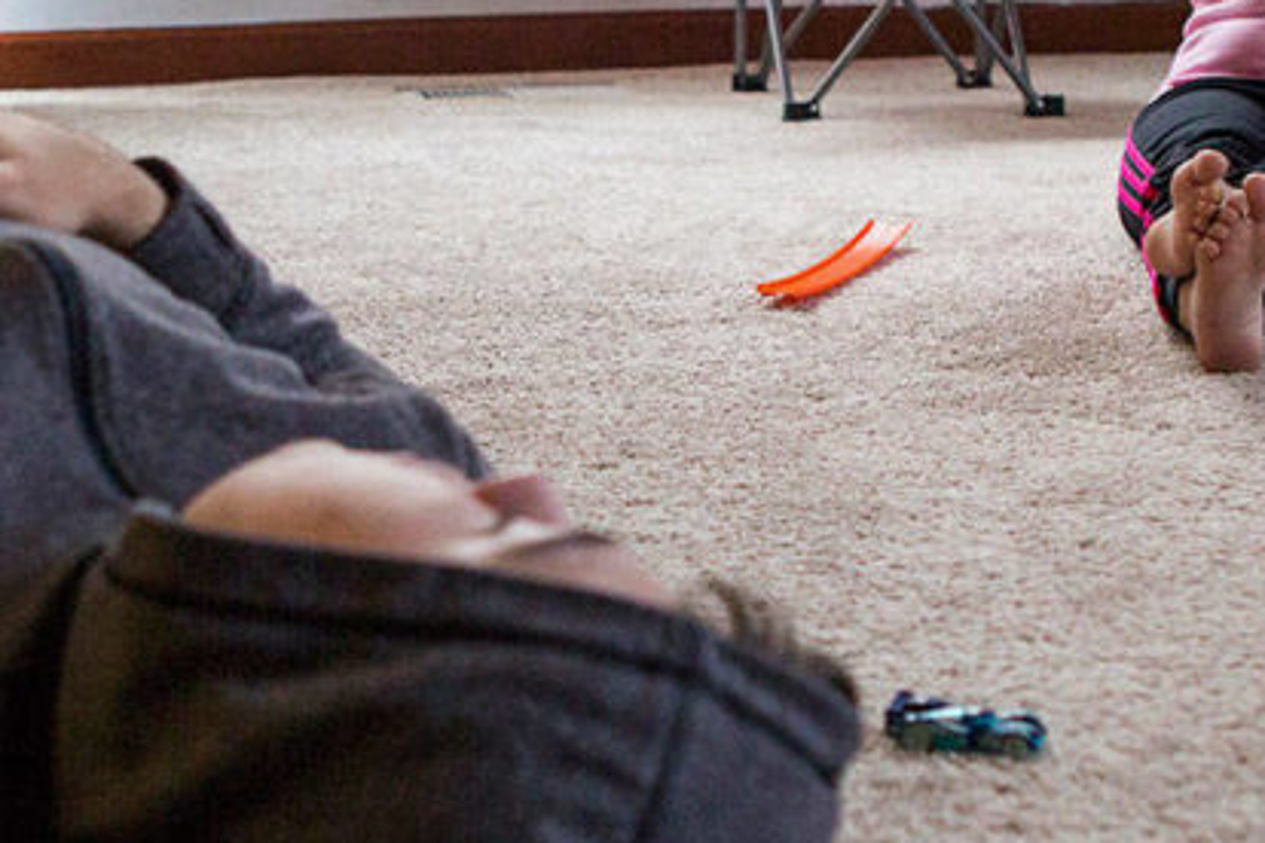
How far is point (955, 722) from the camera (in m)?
1.123
